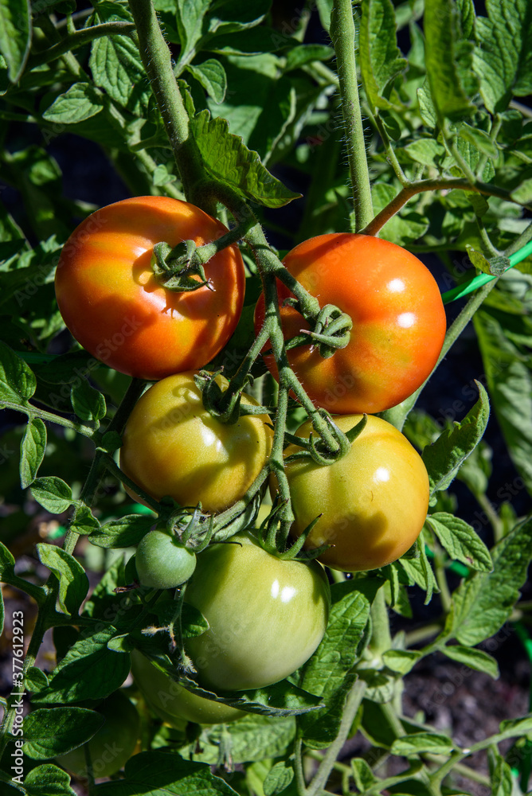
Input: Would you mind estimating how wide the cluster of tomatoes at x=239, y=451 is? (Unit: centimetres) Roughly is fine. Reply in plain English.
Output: 12 centimeters, roughly.
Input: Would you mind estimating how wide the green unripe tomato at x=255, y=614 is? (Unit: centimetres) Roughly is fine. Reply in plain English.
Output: Just about 5 centimeters.
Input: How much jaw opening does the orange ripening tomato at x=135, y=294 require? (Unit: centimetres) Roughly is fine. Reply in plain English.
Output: roughly 7 centimeters
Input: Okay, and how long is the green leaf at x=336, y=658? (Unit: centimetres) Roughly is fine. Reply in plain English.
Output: It's 8 centimeters long.
